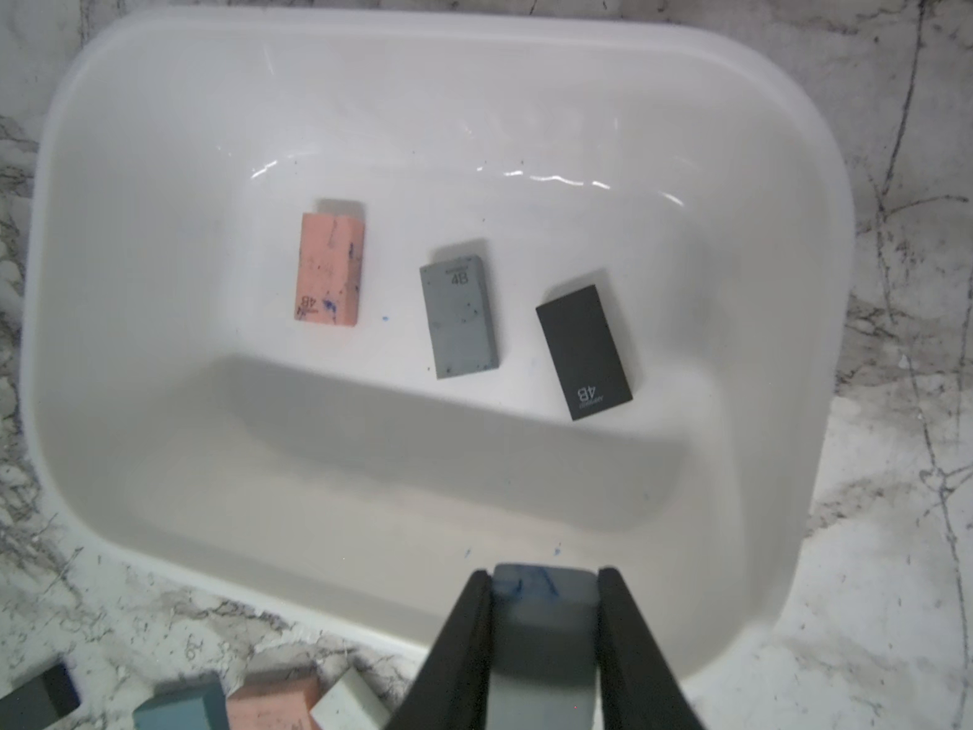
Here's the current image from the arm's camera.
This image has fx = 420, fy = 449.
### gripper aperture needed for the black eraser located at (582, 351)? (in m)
Looks like 0.024 m.

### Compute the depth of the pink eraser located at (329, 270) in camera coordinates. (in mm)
It's 177 mm away.

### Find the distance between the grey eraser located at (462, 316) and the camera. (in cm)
The depth is 16.8 cm.

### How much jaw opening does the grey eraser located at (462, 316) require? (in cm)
Looks like 2.6 cm.

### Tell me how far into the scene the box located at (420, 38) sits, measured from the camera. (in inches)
Approximately 4.6 in.

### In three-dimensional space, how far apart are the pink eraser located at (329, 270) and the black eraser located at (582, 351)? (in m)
Somewhere around 0.112 m.

